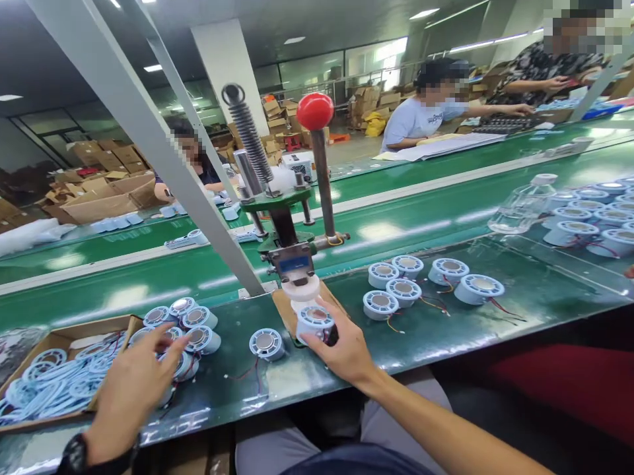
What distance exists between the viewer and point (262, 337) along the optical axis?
0.355 metres

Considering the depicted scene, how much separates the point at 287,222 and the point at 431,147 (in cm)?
136.6

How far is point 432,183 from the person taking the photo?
3.060ft

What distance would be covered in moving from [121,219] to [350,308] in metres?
1.190

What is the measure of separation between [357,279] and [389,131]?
1401 millimetres

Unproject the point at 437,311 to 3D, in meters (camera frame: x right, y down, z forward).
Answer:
(0.229, 0.193, 0.456)

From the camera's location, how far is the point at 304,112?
19.6 cm

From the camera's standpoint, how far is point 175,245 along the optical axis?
69.7 centimetres

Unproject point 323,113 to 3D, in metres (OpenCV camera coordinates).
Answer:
(0.005, -0.152, 0.198)

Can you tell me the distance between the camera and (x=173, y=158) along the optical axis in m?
0.215

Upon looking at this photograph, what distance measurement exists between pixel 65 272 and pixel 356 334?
3.404 ft

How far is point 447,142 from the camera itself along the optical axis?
131.2 cm

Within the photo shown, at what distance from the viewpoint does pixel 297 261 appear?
27.8cm

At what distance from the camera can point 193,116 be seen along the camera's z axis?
0.688m

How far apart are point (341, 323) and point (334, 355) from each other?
0.174 feet

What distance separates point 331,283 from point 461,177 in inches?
32.50

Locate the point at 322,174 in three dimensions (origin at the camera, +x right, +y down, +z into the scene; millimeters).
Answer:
(4, -93, 241)

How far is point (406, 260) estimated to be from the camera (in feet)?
1.657
